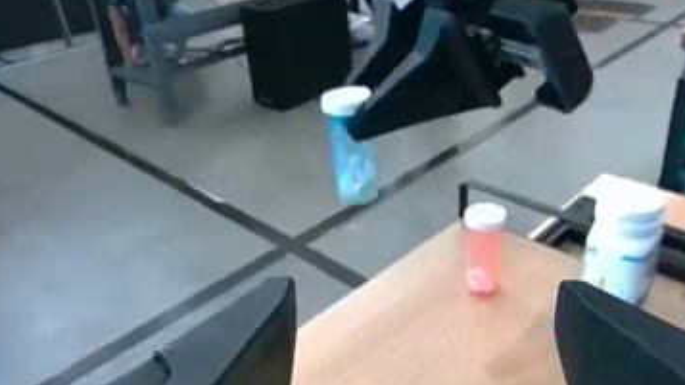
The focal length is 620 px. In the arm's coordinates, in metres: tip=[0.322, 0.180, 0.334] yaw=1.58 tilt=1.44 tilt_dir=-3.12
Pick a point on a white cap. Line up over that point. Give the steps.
White cap: pixel (342, 100)
Spot straight below the gripper: below the image
Error right in the image ~ -0.033 m
Error up in the image ~ 0.210 m
Image right, in the arm's axes = (cos(yaw), sin(yaw)) = (cos(1.58), sin(1.58)) = (-0.009, 1.000)
Image up, in the arm's axes = (-sin(yaw), cos(yaw)) = (-1.000, -0.009)
Move = error right * image right + error up * image up = -0.033 * (-0.009, 1.000) + 0.210 * (-1.000, -0.009) = (-0.210, -0.035) m
Goal = tip + move = (0.322, 0.180) + (-0.210, -0.035) = (0.112, 0.145) m
Length of the move = sqrt((-0.210)**2 + (-0.035)**2) = 0.213 m
Lined up already (within 0.02 m)? 0.213 >= 0.02, so no
